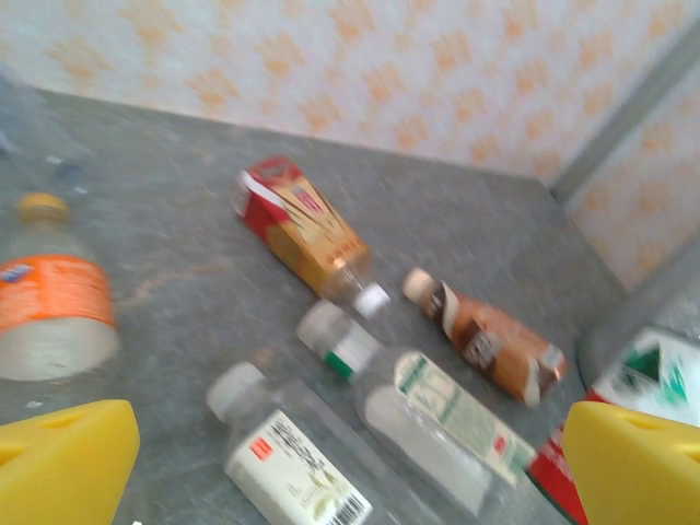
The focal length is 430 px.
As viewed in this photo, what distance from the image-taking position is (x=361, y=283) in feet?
1.27

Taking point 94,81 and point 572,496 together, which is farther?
point 94,81

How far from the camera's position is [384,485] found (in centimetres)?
31.4

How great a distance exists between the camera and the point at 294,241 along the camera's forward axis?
1.267ft

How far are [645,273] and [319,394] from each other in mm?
597

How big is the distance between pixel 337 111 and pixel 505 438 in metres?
0.46

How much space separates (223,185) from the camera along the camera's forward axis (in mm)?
473

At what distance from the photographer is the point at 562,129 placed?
27.89 inches

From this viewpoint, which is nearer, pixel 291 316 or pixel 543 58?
pixel 291 316

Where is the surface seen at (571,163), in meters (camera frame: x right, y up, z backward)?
(0.408, 0.180, -0.769)

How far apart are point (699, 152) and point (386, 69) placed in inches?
18.49

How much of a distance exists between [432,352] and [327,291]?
0.12 meters

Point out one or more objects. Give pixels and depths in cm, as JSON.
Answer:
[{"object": "orange-labelled bottle", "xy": [55, 312], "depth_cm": 24.3}, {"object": "brown bottle", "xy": [487, 334], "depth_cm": 39.2}, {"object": "white-labelled bottle", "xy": [290, 465], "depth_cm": 25.5}, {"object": "white-green labelled bottle", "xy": [427, 405], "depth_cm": 30.2}]

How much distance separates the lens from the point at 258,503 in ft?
0.86

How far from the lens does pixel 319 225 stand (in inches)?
15.29

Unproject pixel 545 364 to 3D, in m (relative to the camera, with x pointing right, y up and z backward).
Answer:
(0.175, -0.088, -0.372)

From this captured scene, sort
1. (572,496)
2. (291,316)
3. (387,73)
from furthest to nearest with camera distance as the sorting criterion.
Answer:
(387,73) > (291,316) > (572,496)

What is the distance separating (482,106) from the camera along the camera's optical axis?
638 millimetres
